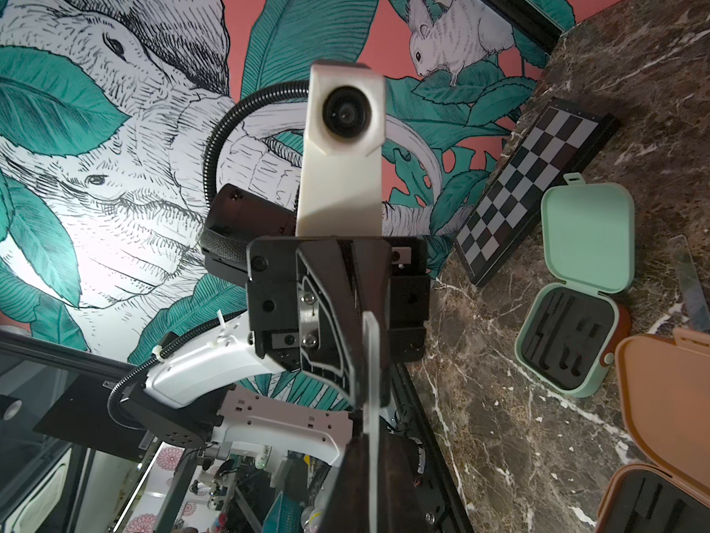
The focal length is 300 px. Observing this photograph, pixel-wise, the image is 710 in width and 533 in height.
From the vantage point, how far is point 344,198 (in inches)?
6.76

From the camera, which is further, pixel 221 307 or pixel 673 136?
pixel 221 307

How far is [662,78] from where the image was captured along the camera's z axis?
35.2 centimetres

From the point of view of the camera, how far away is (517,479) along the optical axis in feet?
1.125

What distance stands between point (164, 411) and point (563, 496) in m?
0.456

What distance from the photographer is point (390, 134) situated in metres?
0.658

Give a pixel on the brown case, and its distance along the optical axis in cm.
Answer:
(707, 417), 18.4 cm

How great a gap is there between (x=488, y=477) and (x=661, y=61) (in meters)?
0.537

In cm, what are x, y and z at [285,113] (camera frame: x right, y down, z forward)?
(-13.6, -28.2, 61.4)

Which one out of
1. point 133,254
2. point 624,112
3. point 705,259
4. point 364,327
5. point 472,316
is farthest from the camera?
point 133,254

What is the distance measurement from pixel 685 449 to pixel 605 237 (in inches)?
6.95

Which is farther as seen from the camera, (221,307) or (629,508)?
(221,307)

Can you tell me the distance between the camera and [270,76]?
1.962 ft

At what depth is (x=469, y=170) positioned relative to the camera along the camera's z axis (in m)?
0.697

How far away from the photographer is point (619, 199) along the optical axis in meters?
0.271

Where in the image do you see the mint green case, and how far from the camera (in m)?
(577, 295), 0.342 m

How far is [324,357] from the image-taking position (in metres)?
0.146

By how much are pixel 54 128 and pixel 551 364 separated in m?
0.886

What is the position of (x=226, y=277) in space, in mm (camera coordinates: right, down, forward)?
(-109, 9, 263)
